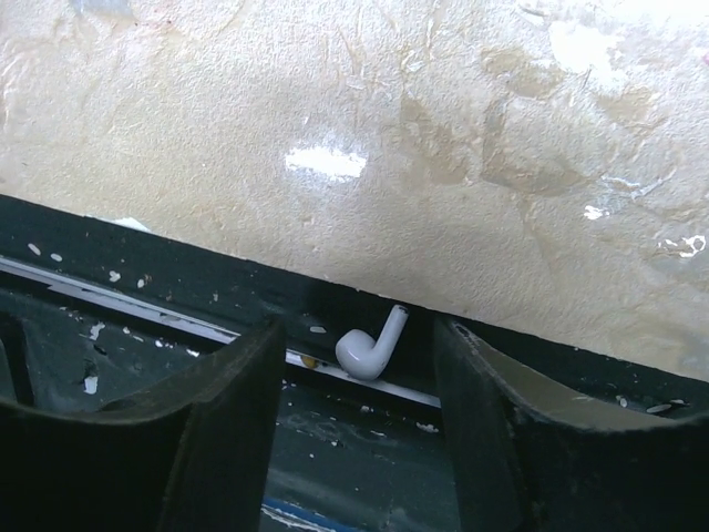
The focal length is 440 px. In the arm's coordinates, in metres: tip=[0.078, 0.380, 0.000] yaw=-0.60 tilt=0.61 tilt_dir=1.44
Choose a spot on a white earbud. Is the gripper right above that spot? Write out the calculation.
White earbud: at (362, 357)
Going straight down, the gripper lands at: (364, 317)
Gap right in the image ≈ 0.002 m
Gap up in the image ≈ -0.011 m
Image right, in the arm's axes = (cos(yaw), sin(yaw)) = (cos(-0.60), sin(-0.60)) = (0.825, -0.565)
Image up, in the arm's axes = (-sin(yaw), cos(yaw)) = (0.565, 0.825)
Move = gap right * image right + gap up * image up = 0.002 * (0.825, -0.565) + (-0.011) * (0.565, 0.825) = (-0.005, -0.010) m
New position = tip + move = (0.078, 0.380) + (-0.005, -0.010) = (0.073, 0.370) m
Length of the move = sqrt((-0.005)^2 + (-0.010)^2) = 0.011 m
Lined up (within 0.02 m)? 0.011 < 0.02, so yes
